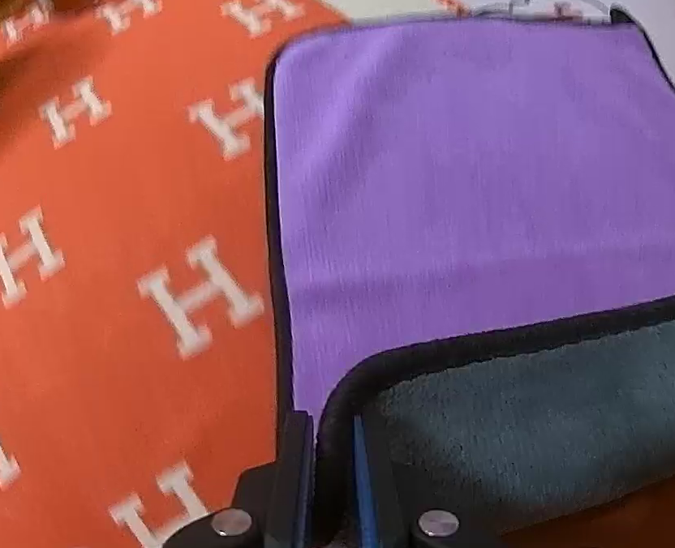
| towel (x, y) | (505, 165) |
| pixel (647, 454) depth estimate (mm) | 127 |
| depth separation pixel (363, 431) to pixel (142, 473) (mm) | 89 |
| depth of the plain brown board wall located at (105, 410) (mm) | not in view |
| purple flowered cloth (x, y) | purple flowered cloth not visible |
